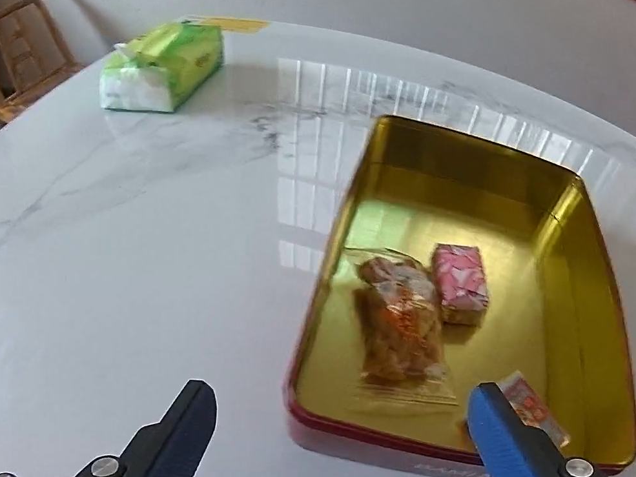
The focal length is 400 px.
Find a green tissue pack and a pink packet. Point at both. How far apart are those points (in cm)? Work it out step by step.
Green tissue pack: pixel (163, 64), depth ≈ 32.5 cm
Pink packet: pixel (460, 281), depth ≈ 22.4 cm
Difference across the image ≈ 32.6 cm
Depth difference = 32.5 - 22.4 = 10.1 cm
Distance = √(difference across the image² + depth difference²) = √(32.6² + 10.1²) = 34.1 cm
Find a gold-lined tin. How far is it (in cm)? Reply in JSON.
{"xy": [593, 294], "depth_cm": 22.8}
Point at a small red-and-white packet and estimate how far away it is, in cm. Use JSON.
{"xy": [535, 410], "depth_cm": 17.9}
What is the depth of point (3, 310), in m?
0.203
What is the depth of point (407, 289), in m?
0.218
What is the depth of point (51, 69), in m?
1.080
